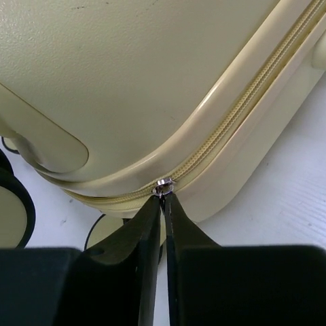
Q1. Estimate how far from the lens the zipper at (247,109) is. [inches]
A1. ~5.7 inches

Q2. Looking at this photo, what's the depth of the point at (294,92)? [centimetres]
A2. ~18.5 centimetres

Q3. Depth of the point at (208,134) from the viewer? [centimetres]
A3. ~14.1 centimetres

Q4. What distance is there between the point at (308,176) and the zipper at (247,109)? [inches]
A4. ~4.5 inches

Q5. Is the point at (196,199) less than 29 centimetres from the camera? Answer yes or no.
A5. yes

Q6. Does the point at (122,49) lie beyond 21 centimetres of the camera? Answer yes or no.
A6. no

